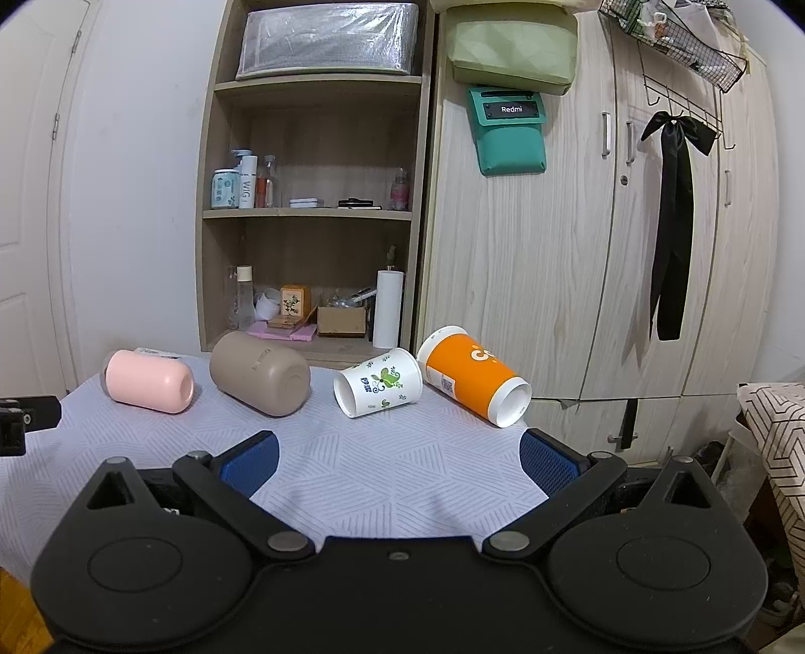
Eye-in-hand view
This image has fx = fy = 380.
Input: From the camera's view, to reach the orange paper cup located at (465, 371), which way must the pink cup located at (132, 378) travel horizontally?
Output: Right
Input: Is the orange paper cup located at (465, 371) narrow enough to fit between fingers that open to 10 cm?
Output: Yes
